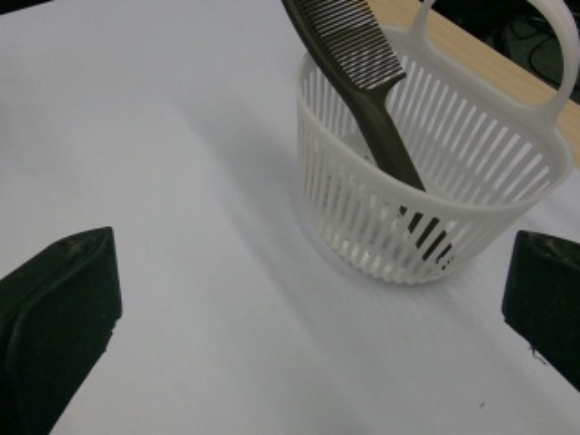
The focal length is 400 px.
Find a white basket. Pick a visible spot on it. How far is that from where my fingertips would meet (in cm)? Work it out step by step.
Where the fingertips would meet: at (307, 240), depth ~ 11.2 cm
White basket: at (490, 149), depth ~ 21.8 cm
Forward = object depth - fingertip depth = 21.8 - 11.2 = 10.6 cm
Right of the fingertips ~ 11.0 cm
Down from the fingertips ~ -4.4 cm
Distance = sqrt(forward**2 + right**2 + down**2) = sqrt(10.6**2 + 11.0**2 + (-4.4)**2) = 15.9 cm
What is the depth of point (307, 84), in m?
0.227
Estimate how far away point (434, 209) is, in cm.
16.5
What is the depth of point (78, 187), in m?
0.283
